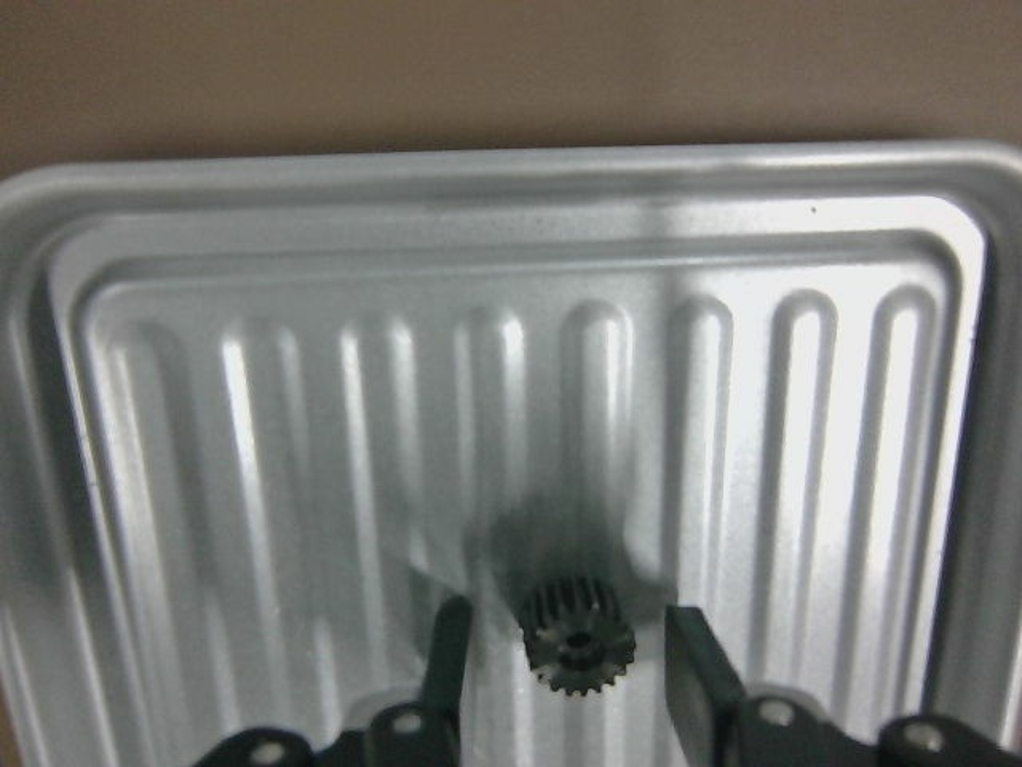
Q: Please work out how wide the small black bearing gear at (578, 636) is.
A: 2.1 centimeters
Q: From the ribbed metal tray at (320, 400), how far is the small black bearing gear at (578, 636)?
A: 6.8 centimeters
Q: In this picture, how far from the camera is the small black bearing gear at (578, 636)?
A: 14.6 centimeters
